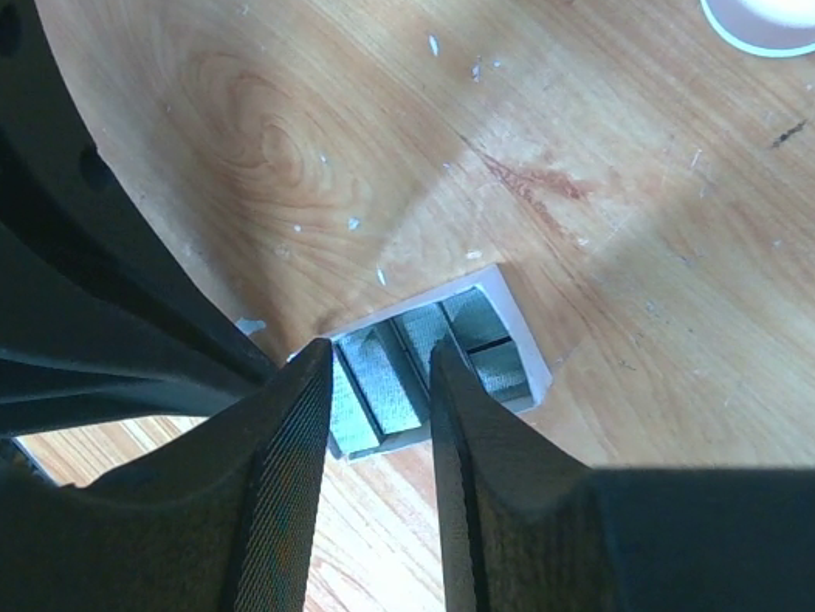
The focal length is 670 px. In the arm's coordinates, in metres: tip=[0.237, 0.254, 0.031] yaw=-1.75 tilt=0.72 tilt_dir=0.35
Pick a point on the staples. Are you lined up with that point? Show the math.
Staples: at (395, 369)
Where the gripper would land if lowered vertically: (386, 348)
Gap right in the picture ~ 0.002 m
Gap up in the picture ~ -0.005 m
Picture right, in the arm's axes = (cos(yaw), sin(yaw)) = (cos(-1.75), sin(-1.75)) = (-0.178, -0.984)
Picture up, in the arm's axes = (-sin(yaw), cos(yaw)) = (0.984, -0.178)
Move = gap right * picture right + gap up * picture up = 0.002 * (-0.178, -0.984) + (-0.005) * (0.984, -0.178) = (-0.005, -0.001) m
Goal = tip + move = (0.237, 0.254) + (-0.005, -0.001) = (0.232, 0.253) m
Length of the move = sqrt((-0.005)**2 + (-0.001)**2) = 0.005 m
Lined up (within 0.02 m)? 0.005 < 0.02, so yes
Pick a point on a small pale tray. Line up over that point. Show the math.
Small pale tray: at (518, 315)
Where the gripper would land if lowered vertically: (386, 348)
Gap right in the picture ~ 0.028 m
Gap up in the picture ~ 0.009 m
Picture right, in the arm's axes = (cos(yaw), sin(yaw)) = (cos(-1.75), sin(-1.75)) = (-0.178, -0.984)
Picture up, in the arm's axes = (-sin(yaw), cos(yaw)) = (0.984, -0.178)
Move = gap right * picture right + gap up * picture up = 0.028 * (-0.178, -0.984) + 0.009 * (0.984, -0.178) = (0.004, -0.029) m
Goal = tip + move = (0.237, 0.254) + (0.004, -0.029) = (0.241, 0.225) m
Length of the move = sqrt(0.004**2 + (-0.029)**2) = 0.029 m
Already lined up (within 0.02 m)? 0.029 >= 0.02, so no
